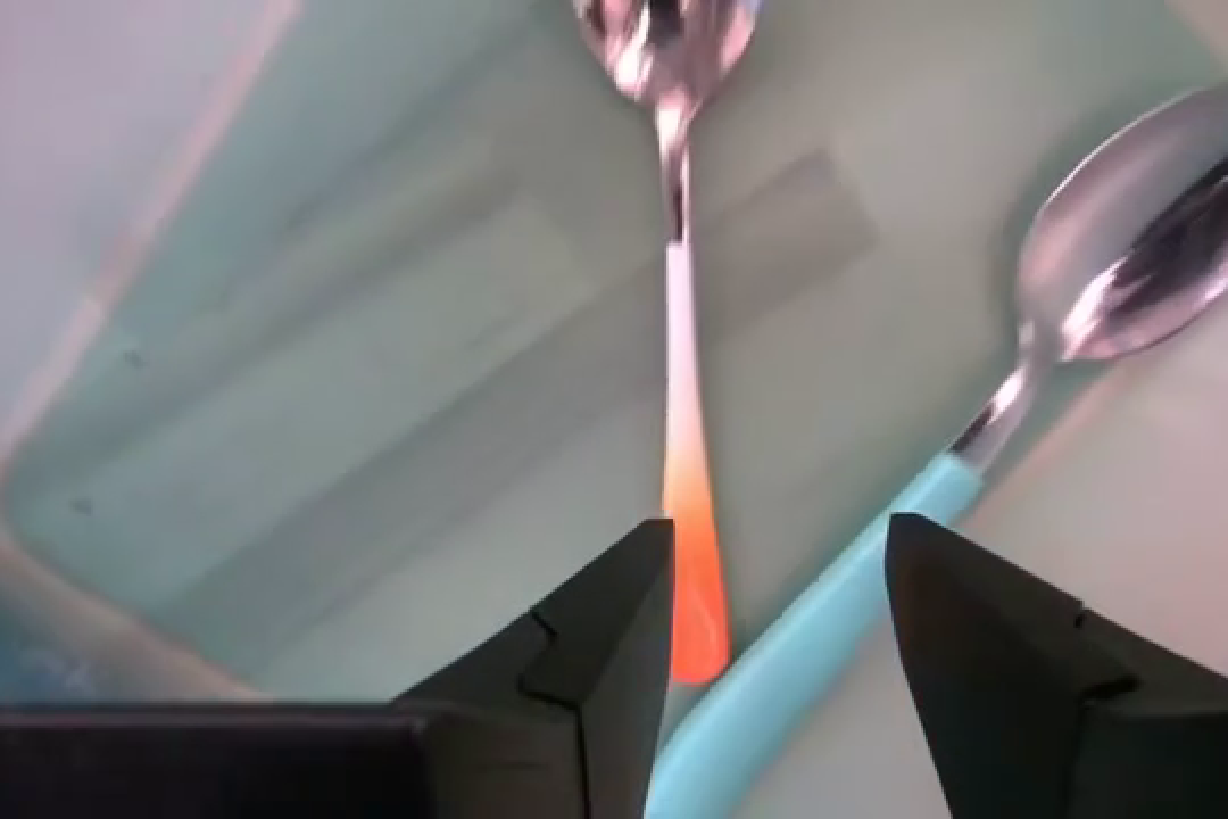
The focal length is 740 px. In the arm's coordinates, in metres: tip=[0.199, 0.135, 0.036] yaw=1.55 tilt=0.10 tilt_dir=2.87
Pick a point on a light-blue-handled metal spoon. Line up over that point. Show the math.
Light-blue-handled metal spoon: at (1074, 299)
Going straight down, the gripper lands at: (758, 449)
Error right in the picture ~ 0.058 m
Error up in the picture ~ 0.032 m
Picture right, in the arm's axes = (cos(yaw), sin(yaw)) = (cos(1.55), sin(1.55)) = (0.021, 1.000)
Picture up, in the arm's axes = (-sin(yaw), cos(yaw)) = (-1.000, 0.021)
Move = error right * picture right + error up * picture up = 0.058 * (0.021, 1.000) + 0.032 * (-1.000, 0.021) = (-0.031, 0.059) m
Goal = tip + move = (0.199, 0.135) + (-0.031, 0.059) = (0.168, 0.194) m
Length of the move = sqrt((-0.031)**2 + 0.059**2) = 0.067 m
Lined up to begin with (within 0.02 m)? 0.067 >= 0.02, so no
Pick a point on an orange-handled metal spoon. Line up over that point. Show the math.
Orange-handled metal spoon: at (676, 342)
Going straight down, the gripper lands at: (758, 449)
Error right in the picture ~ -0.017 m
Error up in the picture ~ 0.024 m
Picture right, in the arm's axes = (cos(yaw), sin(yaw)) = (cos(1.55), sin(1.55)) = (0.021, 1.000)
Picture up, in the arm's axes = (-sin(yaw), cos(yaw)) = (-1.000, 0.021)
Move = error right * picture right + error up * picture up = -0.017 * (0.021, 1.000) + 0.024 * (-1.000, 0.021) = (-0.024, -0.016) m
Goal = tip + move = (0.199, 0.135) + (-0.024, -0.016) = (0.175, 0.119) m
Length of the move = sqrt((-0.024)**2 + (-0.016)**2) = 0.029 m
Lined up to begin with (within 0.02 m)? 0.029 >= 0.02, so no
